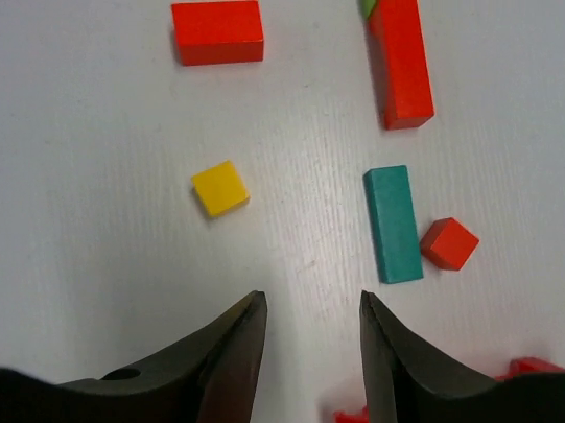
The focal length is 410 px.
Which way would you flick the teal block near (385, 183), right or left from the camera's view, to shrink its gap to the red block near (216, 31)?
left

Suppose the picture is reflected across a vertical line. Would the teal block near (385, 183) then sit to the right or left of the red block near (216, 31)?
left

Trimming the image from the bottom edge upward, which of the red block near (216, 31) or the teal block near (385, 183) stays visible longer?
the red block

